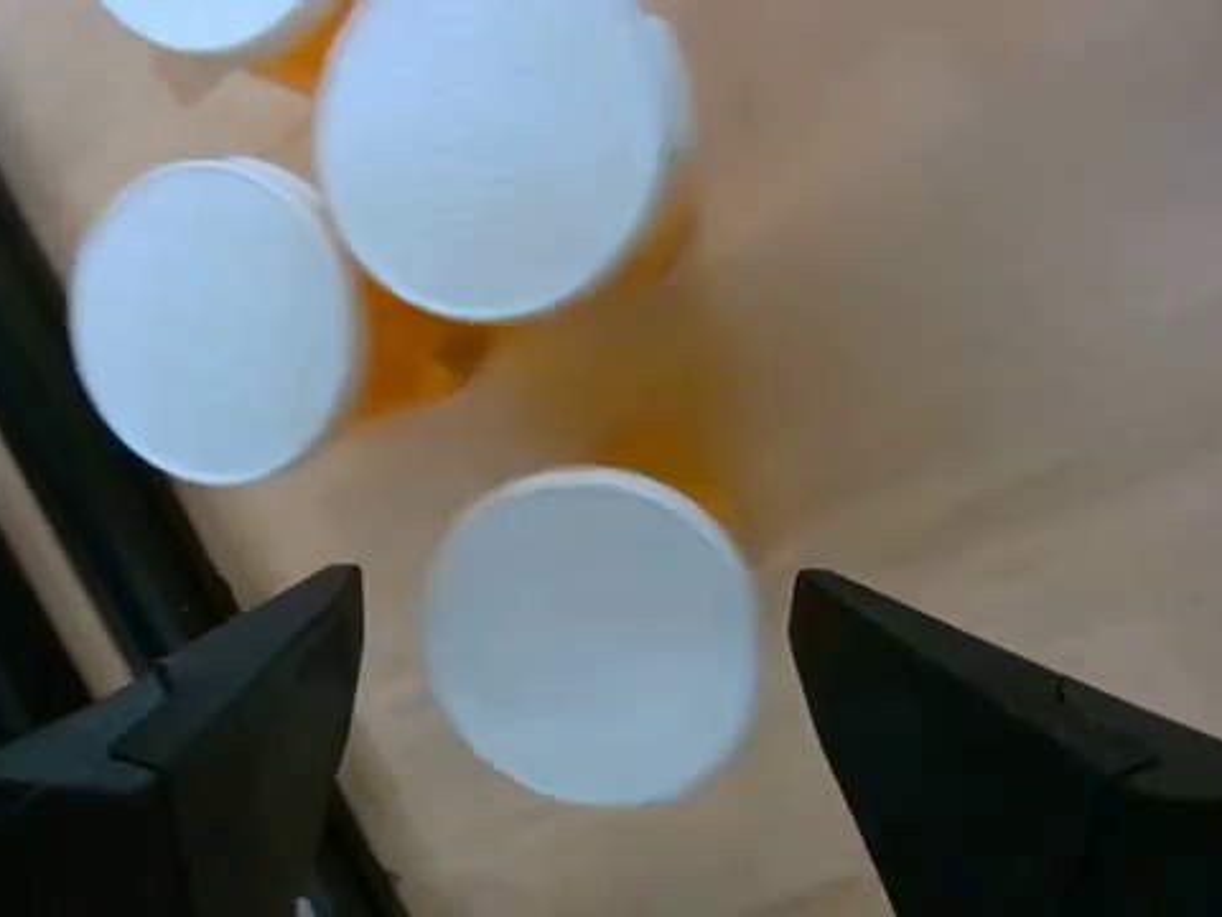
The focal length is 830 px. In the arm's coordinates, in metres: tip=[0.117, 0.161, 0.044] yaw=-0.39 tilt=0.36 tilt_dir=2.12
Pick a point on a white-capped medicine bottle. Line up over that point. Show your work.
White-capped medicine bottle: at (589, 632)
Spot straight below the gripper: (595, 609)
Gap right in the image ~ 0.001 m
Gap up in the image ~ -0.002 m
Image right, in the arm's axes = (cos(yaw), sin(yaw)) = (cos(-0.39), sin(-0.39)) = (0.925, -0.380)
Image up, in the arm's axes = (-sin(yaw), cos(yaw)) = (0.380, 0.925)
Move = gap right * image right + gap up * image up = 0.001 * (0.925, -0.380) + (-0.002) * (0.380, 0.925) = (0.000, -0.002) m
Goal = tip + move = (0.117, 0.161) + (0.000, -0.002) = (0.117, 0.159) m
Distance to move = sqrt(0.000**2 + (-0.002)**2) = 0.002 m
Lined up before the move (within 0.02 m)? 0.002 < 0.02, so yes
